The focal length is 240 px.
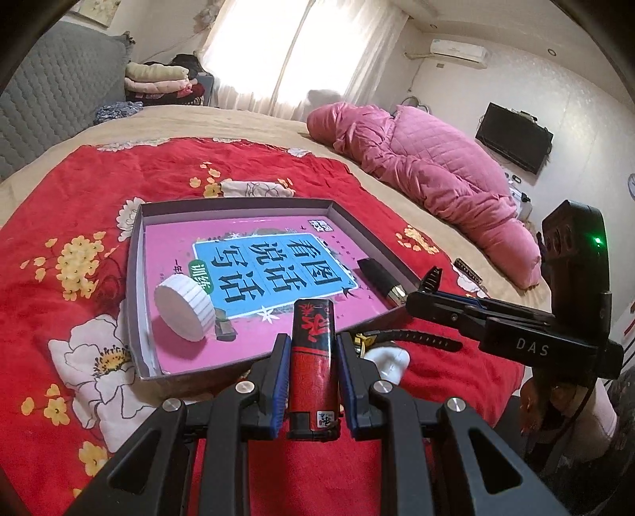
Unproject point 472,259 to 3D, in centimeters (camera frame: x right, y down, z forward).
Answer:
(42.7, -4.8, 55.7)

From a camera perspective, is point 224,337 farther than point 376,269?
No

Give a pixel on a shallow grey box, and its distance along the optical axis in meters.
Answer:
(135, 278), 0.174 meters

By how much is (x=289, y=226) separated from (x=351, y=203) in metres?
0.22

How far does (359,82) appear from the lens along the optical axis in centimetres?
232.1

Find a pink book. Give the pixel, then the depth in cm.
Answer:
(254, 254), 27.2 cm

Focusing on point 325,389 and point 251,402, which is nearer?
point 251,402

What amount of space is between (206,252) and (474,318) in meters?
0.26

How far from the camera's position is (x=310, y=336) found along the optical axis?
122 millimetres

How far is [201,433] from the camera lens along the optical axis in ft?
0.20

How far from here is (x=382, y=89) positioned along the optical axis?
245.1 cm

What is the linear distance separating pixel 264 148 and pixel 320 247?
486 mm

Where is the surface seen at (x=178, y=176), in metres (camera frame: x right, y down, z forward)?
(-0.233, -0.173, 0.345)

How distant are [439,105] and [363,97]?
986mm

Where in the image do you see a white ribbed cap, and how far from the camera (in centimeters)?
[183,310], 14.7 centimeters

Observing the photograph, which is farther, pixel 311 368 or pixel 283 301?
pixel 283 301

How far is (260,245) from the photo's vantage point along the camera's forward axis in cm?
28.9

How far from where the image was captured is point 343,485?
121 millimetres

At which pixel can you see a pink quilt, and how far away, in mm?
[429, 167], 743 mm

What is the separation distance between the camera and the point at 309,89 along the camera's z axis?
2.26 meters

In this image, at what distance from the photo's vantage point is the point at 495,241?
0.59 meters
